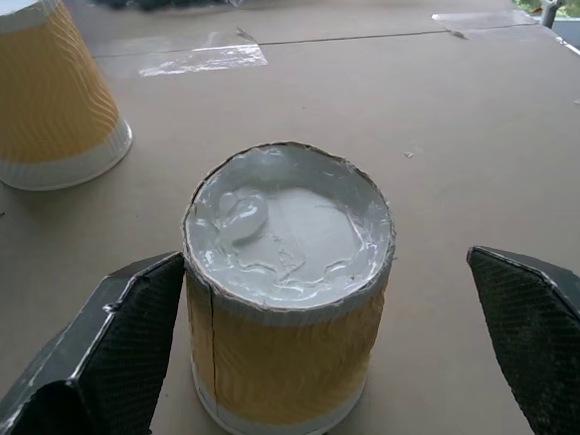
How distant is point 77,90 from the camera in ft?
0.62

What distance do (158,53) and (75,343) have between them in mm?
294

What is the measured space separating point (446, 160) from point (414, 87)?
0.08 metres

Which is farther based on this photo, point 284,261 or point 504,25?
point 504,25

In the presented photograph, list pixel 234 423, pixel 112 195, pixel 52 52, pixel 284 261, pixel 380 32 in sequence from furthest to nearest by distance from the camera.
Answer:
pixel 380 32 → pixel 112 195 → pixel 52 52 → pixel 234 423 → pixel 284 261

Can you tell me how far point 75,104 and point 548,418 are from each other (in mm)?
216

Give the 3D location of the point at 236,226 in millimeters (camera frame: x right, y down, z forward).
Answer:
(-14, 2, 103)

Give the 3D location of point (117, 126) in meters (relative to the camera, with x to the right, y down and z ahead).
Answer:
(-0.097, -0.051, 0.220)

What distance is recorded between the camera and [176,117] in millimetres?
251

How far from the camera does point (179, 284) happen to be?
9.5 centimetres

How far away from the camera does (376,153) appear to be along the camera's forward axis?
235 millimetres

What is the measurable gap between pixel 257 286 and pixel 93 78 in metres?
0.17

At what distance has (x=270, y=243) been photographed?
0.332 ft

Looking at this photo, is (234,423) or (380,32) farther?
(380,32)

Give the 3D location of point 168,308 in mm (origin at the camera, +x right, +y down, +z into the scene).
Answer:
(-27, 20, 88)

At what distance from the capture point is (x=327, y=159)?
0.12 meters

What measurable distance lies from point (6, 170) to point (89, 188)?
0.04 meters

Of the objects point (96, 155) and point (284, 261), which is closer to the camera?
point (284, 261)

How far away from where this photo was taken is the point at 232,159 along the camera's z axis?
114 millimetres

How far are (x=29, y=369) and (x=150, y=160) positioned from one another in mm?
180

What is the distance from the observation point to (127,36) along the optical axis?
0.32m

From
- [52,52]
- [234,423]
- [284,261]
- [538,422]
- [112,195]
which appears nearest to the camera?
[538,422]

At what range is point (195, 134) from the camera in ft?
0.79
